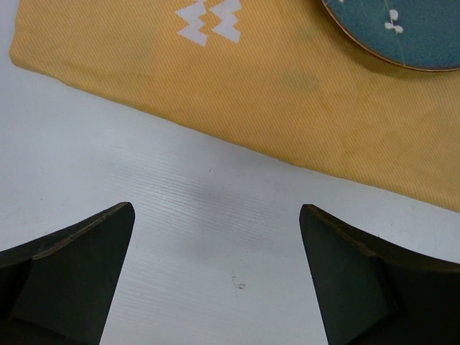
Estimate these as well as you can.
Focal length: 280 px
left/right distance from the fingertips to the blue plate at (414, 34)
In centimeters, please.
14.9 centimeters to the right, approximately.
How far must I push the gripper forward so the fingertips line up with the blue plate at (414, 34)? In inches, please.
Roughly 5.6 inches.
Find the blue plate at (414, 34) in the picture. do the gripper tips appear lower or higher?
In the picture, the gripper tips appear lower than the blue plate at (414, 34).
